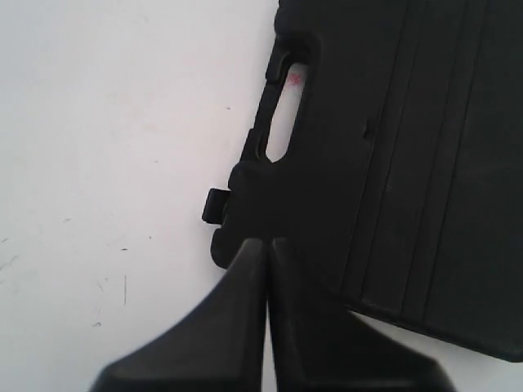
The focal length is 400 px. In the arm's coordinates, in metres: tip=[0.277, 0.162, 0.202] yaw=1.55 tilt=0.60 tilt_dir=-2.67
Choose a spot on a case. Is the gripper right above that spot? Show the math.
Case: at (409, 147)
Going straight down, the gripper lands at: (330, 267)
Error right in the picture: about 0.052 m
Error up in the picture: about 0.080 m
Picture right, in the arm's axes = (cos(yaw), sin(yaw)) = (cos(1.55), sin(1.55)) = (0.021, 1.000)
Picture up, in the arm's axes = (-sin(yaw), cos(yaw)) = (-1.000, 0.021)
Move = error right * picture right + error up * picture up = 0.052 * (0.021, 1.000) + 0.080 * (-1.000, 0.021) = (-0.079, 0.054) m
Target = tip + move = (0.277, 0.162) + (-0.079, 0.054) = (0.198, 0.216) m
Length of the move = sqrt((-0.079)^2 + 0.054^2) = 0.096 m
Lined up (within 0.02 m)? 0.096 >= 0.02, so no
